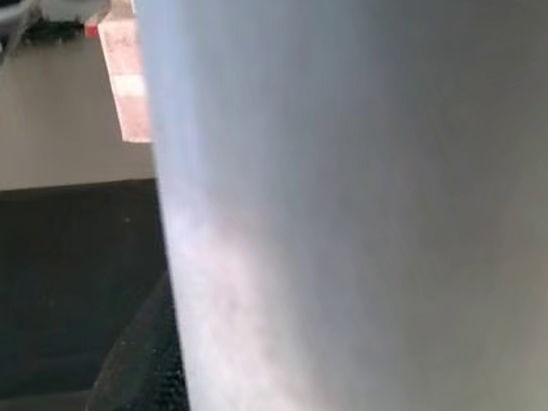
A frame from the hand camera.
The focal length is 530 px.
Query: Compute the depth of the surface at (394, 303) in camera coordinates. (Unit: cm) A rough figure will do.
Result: Around 5 cm.
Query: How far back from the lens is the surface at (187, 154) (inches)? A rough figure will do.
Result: Around 2 in.
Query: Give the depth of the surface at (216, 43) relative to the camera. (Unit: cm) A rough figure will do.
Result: Around 5 cm.
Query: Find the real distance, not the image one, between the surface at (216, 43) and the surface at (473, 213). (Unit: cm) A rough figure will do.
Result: Around 3 cm.
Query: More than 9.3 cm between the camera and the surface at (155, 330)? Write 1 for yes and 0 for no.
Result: 0
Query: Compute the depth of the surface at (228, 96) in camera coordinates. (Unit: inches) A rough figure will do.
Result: Around 2 in.
